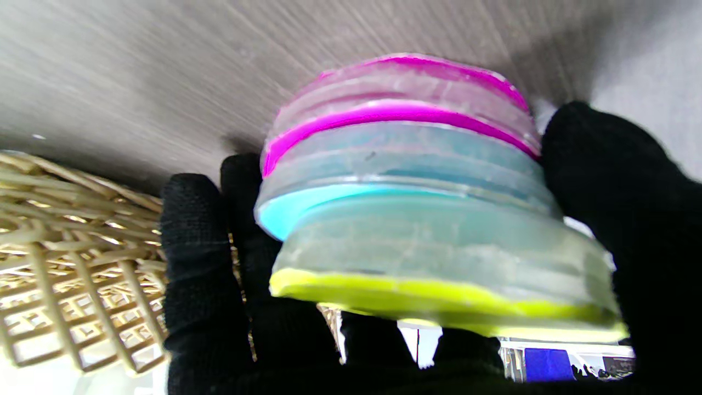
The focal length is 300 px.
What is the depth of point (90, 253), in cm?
11.5
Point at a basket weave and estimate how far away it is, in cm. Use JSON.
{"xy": [81, 254], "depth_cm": 11.3}
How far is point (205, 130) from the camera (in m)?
0.102
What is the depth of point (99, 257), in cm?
11.5
